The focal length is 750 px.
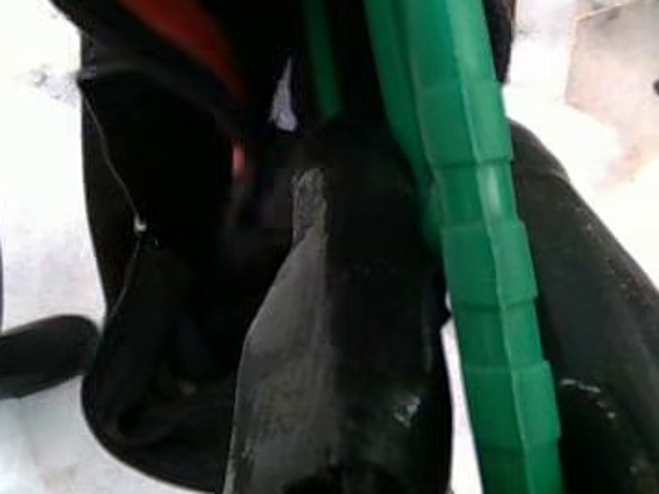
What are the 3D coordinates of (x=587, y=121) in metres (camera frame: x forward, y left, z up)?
(1.055, -0.368, 0.180)

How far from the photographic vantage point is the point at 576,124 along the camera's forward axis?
104.8 cm

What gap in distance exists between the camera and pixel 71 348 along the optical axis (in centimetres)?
76.5

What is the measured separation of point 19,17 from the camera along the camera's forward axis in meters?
0.932

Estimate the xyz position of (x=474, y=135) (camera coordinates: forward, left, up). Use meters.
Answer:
(0.057, -0.011, 0.009)

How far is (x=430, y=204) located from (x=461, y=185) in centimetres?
1.0

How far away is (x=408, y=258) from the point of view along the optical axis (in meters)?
0.065

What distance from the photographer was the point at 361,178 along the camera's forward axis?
0.238 feet

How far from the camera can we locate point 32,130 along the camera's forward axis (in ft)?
2.895

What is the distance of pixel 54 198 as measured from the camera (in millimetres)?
855

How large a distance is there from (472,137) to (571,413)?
2.3 cm

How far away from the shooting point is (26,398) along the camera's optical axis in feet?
2.502

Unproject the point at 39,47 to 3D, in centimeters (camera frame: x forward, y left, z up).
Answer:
(92.3, 36.3, 25.1)

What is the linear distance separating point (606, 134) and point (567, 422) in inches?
42.42

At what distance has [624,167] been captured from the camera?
3.411 ft
